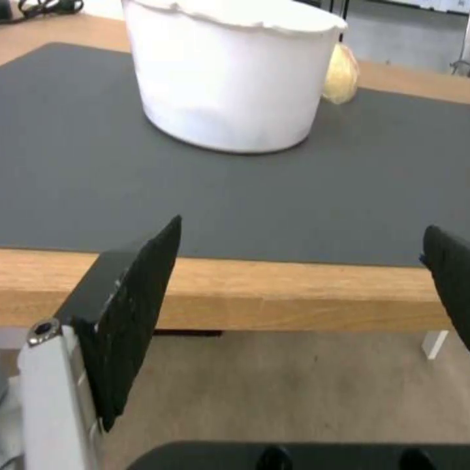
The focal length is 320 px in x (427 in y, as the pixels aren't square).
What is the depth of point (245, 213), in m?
0.246
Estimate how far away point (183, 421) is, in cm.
94.2
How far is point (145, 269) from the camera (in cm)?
9.9
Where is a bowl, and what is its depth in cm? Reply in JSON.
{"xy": [231, 71], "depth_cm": 26.3}
